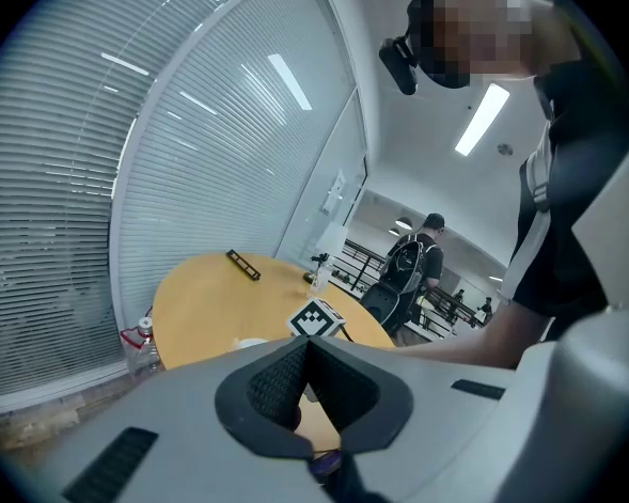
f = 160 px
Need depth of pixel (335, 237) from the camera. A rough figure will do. 0.9 metres
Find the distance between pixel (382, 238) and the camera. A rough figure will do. 4.2 metres
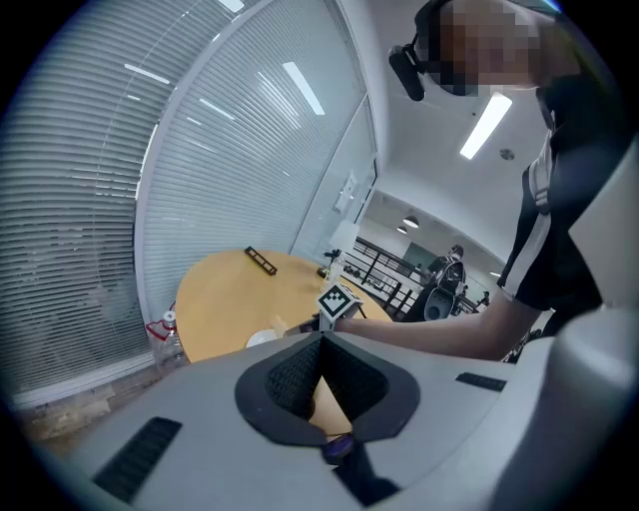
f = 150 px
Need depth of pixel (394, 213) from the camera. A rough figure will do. 4.0 metres
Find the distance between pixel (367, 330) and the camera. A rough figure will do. 0.3 metres
